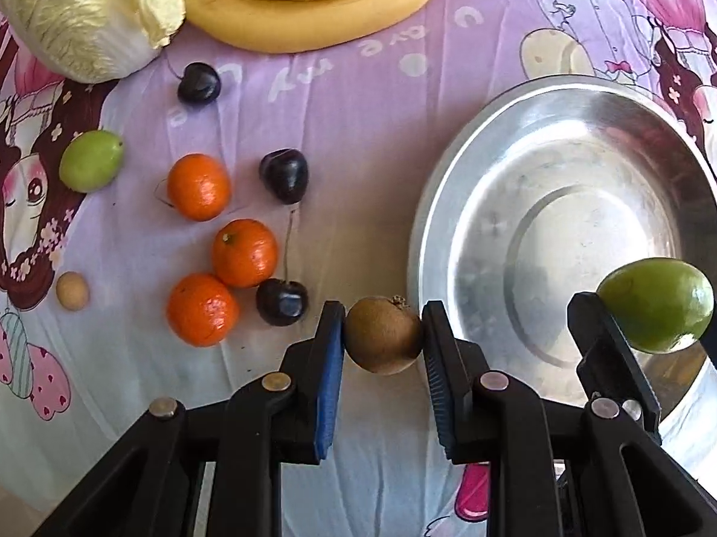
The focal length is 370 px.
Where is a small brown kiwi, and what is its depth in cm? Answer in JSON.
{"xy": [385, 335], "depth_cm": 10.2}
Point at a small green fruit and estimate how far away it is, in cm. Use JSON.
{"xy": [92, 161], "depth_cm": 17.3}
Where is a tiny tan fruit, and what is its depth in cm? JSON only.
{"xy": [72, 291], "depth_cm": 17.1}
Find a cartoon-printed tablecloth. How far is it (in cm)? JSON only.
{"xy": [351, 93], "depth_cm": 20.5}
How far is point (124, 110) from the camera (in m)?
0.201
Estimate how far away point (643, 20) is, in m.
0.224
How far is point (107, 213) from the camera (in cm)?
19.2
